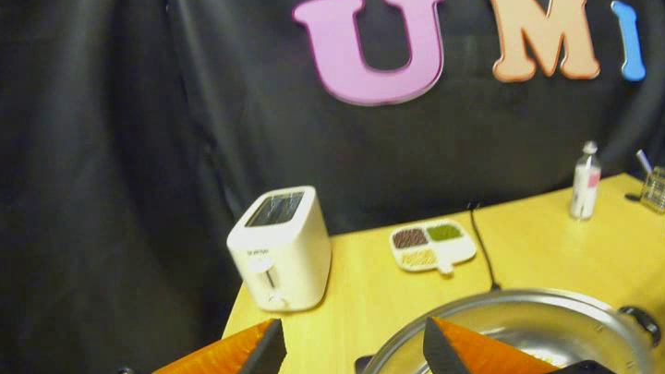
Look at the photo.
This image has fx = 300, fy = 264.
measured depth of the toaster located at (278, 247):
16 in
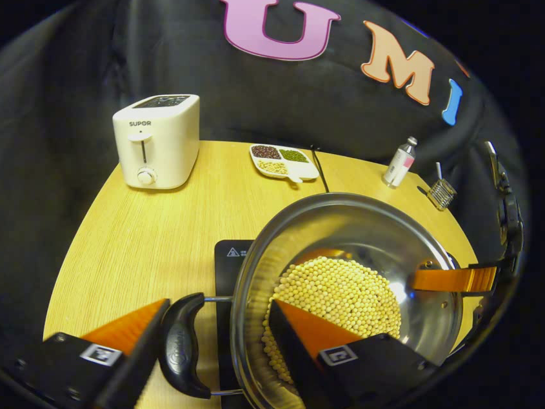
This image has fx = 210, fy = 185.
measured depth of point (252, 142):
24 in
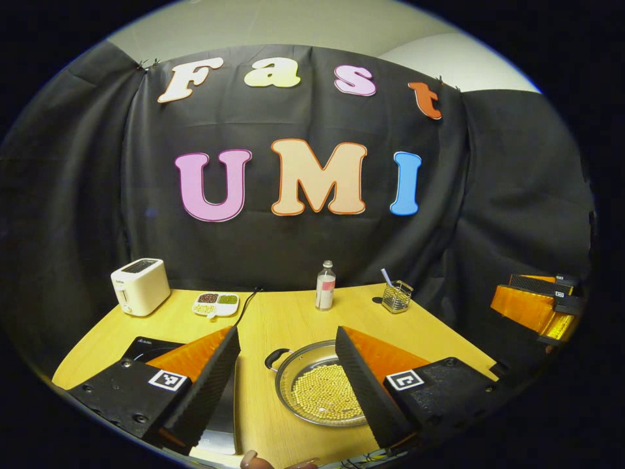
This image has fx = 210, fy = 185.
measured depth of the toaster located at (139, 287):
18 in
